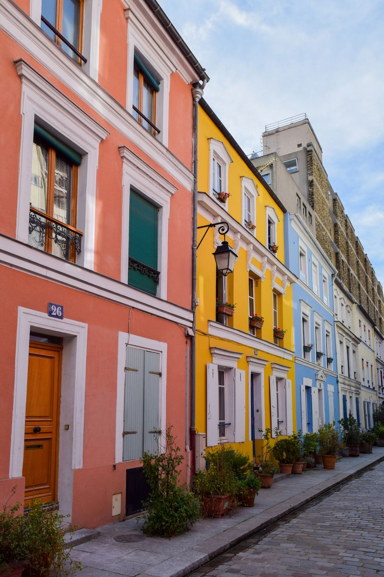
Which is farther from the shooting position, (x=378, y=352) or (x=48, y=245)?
(x=378, y=352)

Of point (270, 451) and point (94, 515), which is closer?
point (94, 515)

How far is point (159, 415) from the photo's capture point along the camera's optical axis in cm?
924

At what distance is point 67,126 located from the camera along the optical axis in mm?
7445

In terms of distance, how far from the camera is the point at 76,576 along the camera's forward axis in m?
5.30

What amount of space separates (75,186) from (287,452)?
9.72 m

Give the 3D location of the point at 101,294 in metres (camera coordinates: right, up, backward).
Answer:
(-1.35, -0.09, -7.85)

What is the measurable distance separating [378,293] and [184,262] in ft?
158

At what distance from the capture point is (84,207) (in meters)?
7.75

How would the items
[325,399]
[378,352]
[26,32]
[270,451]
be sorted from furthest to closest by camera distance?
1. [378,352]
2. [325,399]
3. [270,451]
4. [26,32]

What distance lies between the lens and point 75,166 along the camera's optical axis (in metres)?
7.93

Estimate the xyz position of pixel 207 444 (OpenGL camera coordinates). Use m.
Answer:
(0.32, -3.26, -10.96)

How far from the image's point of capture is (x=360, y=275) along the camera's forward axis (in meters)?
41.5

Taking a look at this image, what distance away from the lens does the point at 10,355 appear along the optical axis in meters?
6.15

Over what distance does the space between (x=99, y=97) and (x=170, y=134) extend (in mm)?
2559

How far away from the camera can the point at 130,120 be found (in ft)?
29.5

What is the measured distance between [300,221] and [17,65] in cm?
1482

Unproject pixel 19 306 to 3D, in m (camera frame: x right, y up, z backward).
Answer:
(-2.09, -0.22, -6.33)

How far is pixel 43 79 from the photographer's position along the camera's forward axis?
6.96 meters

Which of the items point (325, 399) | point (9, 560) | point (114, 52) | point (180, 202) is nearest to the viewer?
point (9, 560)

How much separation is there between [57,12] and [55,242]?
3491 millimetres

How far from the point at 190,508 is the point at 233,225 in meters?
7.73

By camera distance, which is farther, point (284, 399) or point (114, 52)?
point (284, 399)
